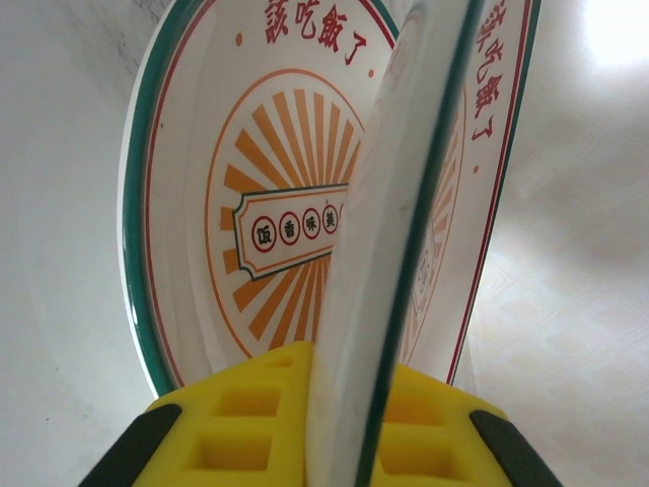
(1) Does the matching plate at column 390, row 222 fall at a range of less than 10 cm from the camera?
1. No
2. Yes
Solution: 2
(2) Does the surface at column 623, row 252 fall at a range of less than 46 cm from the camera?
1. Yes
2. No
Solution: 1
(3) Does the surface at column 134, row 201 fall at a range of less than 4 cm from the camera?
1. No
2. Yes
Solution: 1
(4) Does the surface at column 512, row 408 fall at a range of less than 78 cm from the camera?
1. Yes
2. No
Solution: 1
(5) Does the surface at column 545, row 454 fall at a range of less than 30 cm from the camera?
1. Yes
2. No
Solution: 2
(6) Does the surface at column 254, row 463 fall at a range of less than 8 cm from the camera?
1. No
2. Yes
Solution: 2
